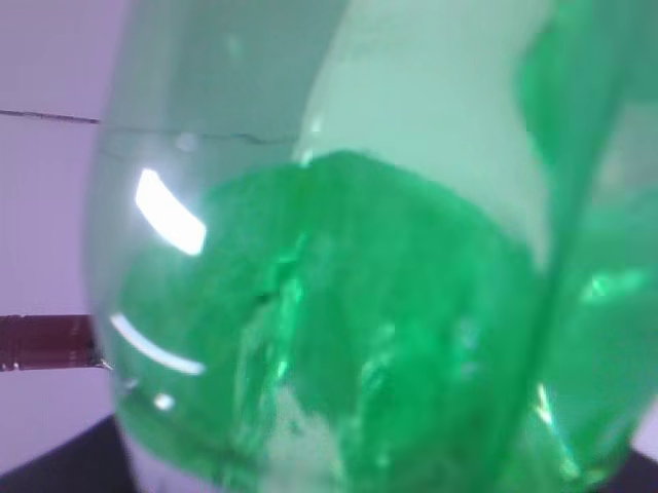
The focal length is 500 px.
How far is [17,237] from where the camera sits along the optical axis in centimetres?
37.6

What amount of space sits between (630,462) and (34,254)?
40.2cm

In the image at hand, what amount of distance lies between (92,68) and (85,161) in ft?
0.211

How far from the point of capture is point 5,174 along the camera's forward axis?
363 millimetres

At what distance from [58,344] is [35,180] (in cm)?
15.5

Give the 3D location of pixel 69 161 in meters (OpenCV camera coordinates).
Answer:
(-0.187, -0.050, 0.362)

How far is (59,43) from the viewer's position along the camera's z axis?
1.128ft

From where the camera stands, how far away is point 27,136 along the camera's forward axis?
0.357 metres

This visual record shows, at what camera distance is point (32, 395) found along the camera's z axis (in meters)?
0.428

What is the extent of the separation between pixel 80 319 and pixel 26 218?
141 mm

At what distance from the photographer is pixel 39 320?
272mm

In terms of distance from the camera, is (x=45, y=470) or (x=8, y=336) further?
(x=8, y=336)

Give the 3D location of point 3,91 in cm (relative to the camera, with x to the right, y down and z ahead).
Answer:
(-22.6, -9.7, 35.0)

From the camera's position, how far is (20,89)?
1.148 ft

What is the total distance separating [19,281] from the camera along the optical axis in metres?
0.379

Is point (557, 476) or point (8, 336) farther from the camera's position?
point (8, 336)

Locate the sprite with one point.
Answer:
(350, 309)
